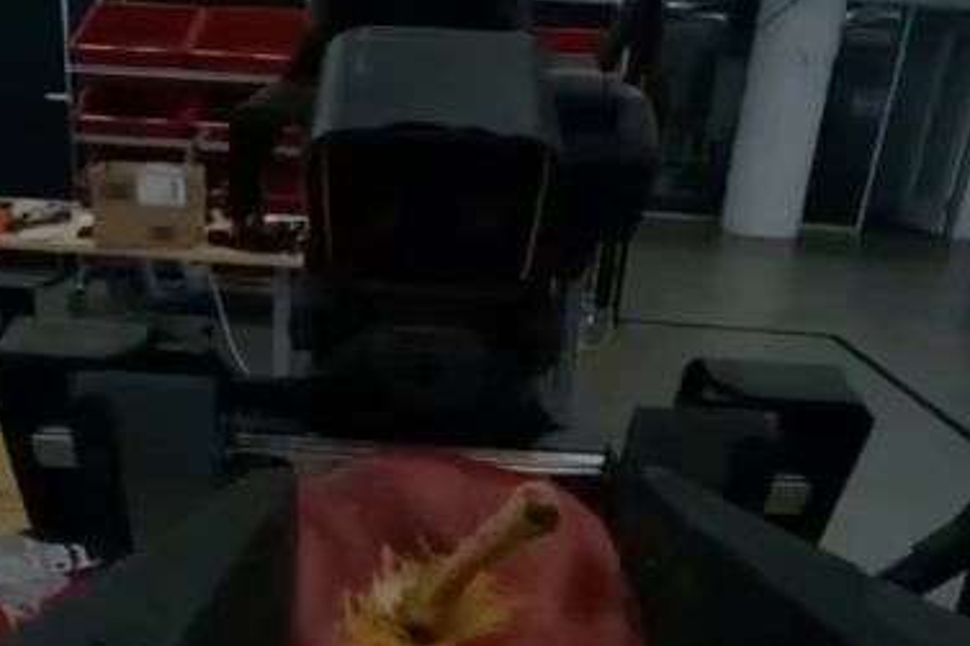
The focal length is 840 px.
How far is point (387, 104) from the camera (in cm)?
15.8
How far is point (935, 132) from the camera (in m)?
5.753
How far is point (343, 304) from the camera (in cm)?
17.9
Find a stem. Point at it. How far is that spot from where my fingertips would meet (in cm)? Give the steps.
Where the fingertips would meet: at (475, 513), depth ≈ 11.0 cm
Stem: at (528, 516), depth ≈ 10.6 cm
Ahead = object depth − fingertip depth = 10.6 − 11.0 = -0.4 cm
Right of the fingertips ≈ 0.6 cm
Down from the fingertips ≈ 0.0 cm
Total distance = √(ahead² + right² + down²) = √((-0.4)² + 0.6² + 0.0²) = 0.7 cm
